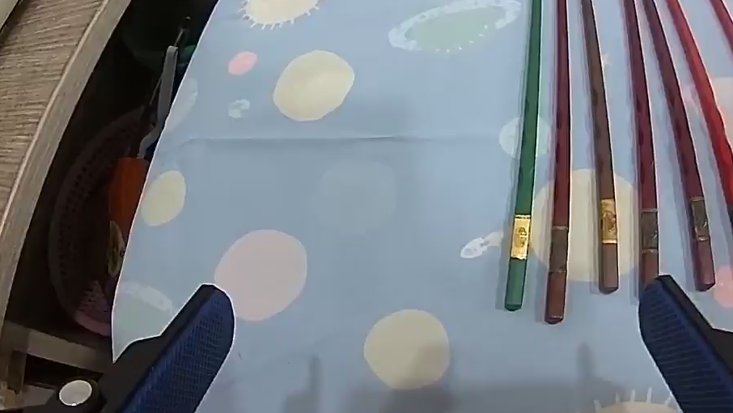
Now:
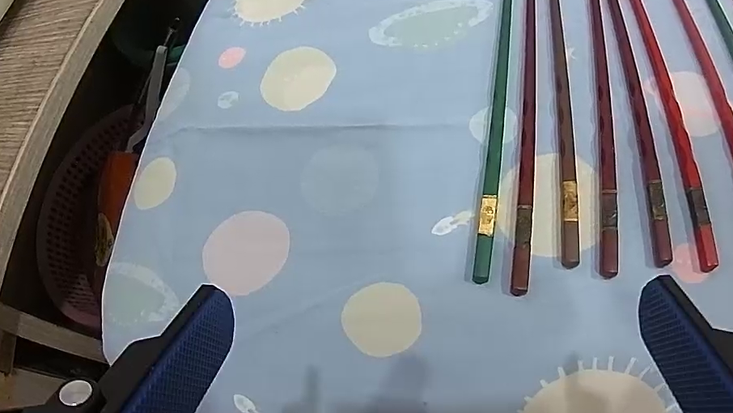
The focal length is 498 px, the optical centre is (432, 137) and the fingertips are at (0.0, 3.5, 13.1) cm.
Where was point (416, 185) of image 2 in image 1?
[440, 203]
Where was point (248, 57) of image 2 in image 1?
[260, 62]
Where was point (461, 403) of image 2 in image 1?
out of view
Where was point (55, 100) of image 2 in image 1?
[56, 113]
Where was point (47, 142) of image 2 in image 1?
[50, 157]
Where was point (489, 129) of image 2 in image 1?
[520, 142]
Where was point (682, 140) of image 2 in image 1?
[724, 153]
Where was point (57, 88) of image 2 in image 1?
[57, 100]
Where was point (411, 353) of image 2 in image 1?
[438, 385]
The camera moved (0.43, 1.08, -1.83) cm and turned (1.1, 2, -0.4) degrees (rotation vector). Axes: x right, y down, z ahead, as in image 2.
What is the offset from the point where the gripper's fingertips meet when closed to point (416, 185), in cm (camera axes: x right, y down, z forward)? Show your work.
Match in image 1: (440, 203)
Lens distortion: small
Without the rotation = (440, 203) rotated by (-1.1, -2, 0.4) degrees = (422, 213)
Shift in y = 213 - 185 = 28 px
Pixels from centre = 213 - 137 = 76 px
Depth = (focal length * move down - pixels from centre * move ahead) / shift = (498 * 1.08 - 76 * (-1.83)) / 28 = (537.84 - (-139.08)) / 28 = 676.92 / 28 = 24.2 cm
Right of the camera = (x - centre x) * depth / focal length = (416 - 432) * 24.2 / 498 = -0.8 cm
Down from the camera = (y - centre y) * depth / focal length = (185 - 137) * 24.2 / 498 = 2.3 cm
Offset = (right, down, depth) - fingertips = (-0.8, 2.3, 24.2) - (0.0, 3.5, 13.1) = (-0.8, -1.2, 11.1) cm
Would closing now pinch that exact spot? no
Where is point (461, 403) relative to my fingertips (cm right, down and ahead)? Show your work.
Match in image 1: out of view, so can't triangulate
Estimated depth: about 18.3 cm
Right of the camera: about 1.2 cm
Down from the camera: about 10.9 cm
Offset = (right, down, depth) - fingertips = (1.2, 10.9, 18.3) - (0.0, 3.5, 13.1) = (1.2, 7.4, 5.2) cm
Would closing now pinch that exact spot? no
